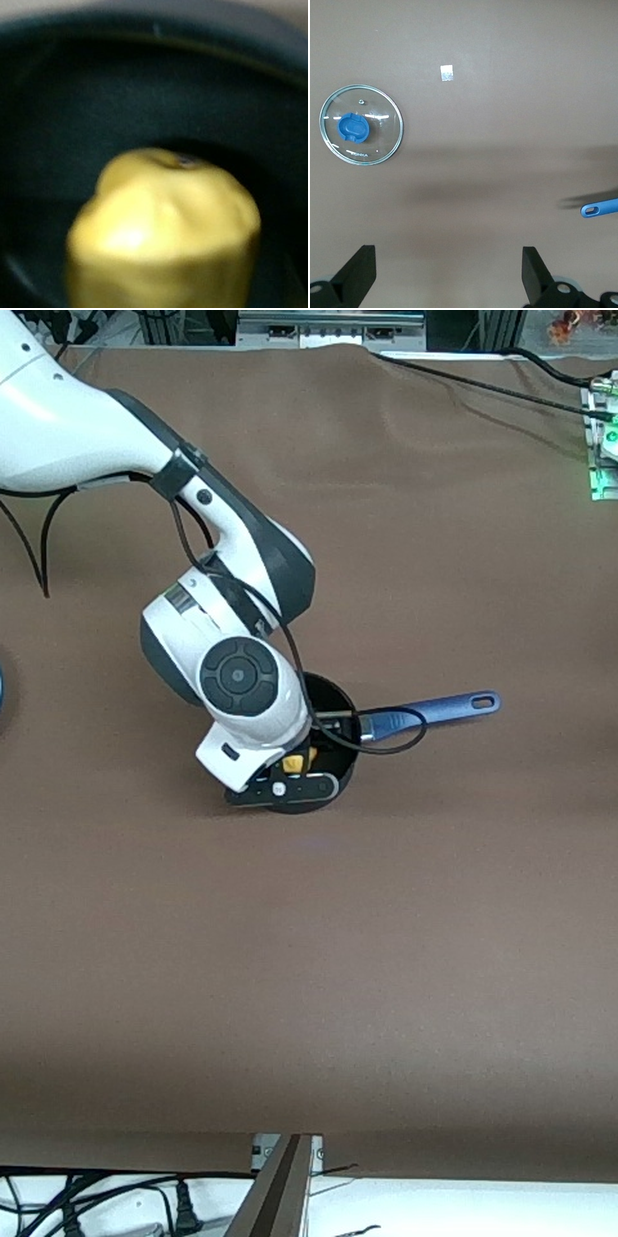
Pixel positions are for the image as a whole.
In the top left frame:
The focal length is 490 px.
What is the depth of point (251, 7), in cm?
17.4
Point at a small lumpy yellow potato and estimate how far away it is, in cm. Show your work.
Location: (161, 277)
Opposite edges: (66, 267), (253, 267)
Span in pixels = 253 - 66 = 187 px
Physical span: about 5.7 cm
Depth = focal length * physical span / span in pixels = 490 * 5.7 / 187 = 14.9 cm
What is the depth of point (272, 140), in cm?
17.9
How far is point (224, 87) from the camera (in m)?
0.176
